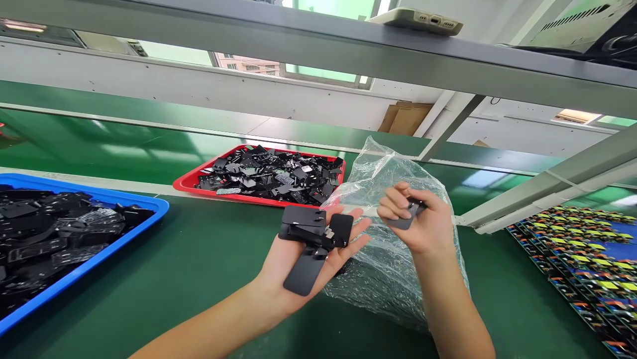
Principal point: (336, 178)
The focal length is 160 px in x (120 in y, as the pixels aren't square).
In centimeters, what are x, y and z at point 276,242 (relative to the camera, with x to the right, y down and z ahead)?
(-6.5, 9.2, 17.5)

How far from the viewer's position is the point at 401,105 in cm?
191.9

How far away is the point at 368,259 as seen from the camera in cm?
33.4

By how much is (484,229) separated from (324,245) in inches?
20.48

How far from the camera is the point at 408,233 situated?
206 millimetres

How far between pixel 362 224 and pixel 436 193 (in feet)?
1.454

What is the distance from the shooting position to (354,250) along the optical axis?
199 mm

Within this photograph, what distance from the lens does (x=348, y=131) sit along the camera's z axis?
6.117 ft

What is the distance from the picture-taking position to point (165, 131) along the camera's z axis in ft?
9.220

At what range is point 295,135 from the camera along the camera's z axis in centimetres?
149.4

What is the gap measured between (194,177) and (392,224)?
0.549 metres

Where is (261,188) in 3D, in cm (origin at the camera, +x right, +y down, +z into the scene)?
(-20.7, 3.4, 44.1)

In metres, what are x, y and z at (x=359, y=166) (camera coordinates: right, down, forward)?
(0.073, -0.050, 0.524)

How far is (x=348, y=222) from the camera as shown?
203mm

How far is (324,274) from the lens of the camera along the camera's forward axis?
0.568ft

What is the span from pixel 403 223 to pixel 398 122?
84.12 inches

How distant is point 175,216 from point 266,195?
20.6cm

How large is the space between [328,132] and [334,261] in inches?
67.57
